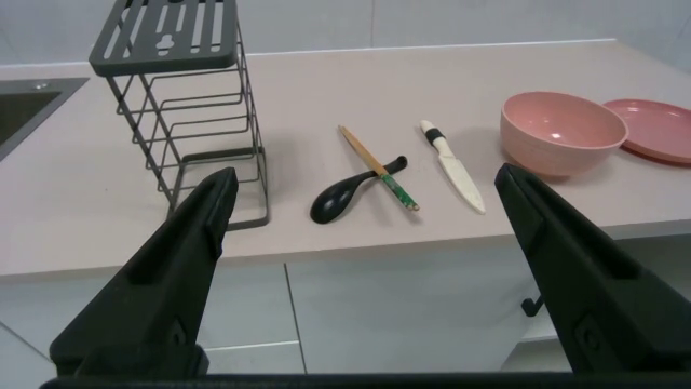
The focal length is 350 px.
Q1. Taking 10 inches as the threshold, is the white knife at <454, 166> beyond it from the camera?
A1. yes

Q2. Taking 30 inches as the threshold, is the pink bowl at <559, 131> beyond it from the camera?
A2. no

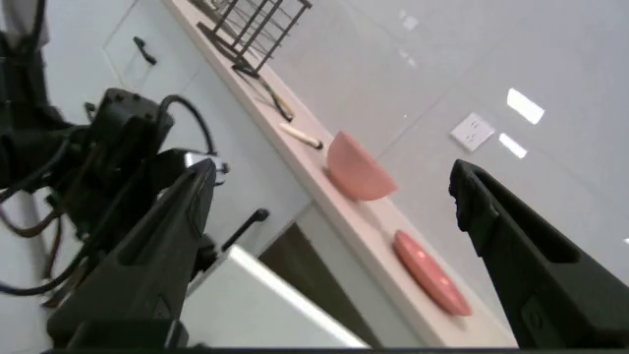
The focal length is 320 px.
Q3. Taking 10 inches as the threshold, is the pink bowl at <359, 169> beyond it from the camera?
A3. yes

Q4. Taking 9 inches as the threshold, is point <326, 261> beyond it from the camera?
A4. yes

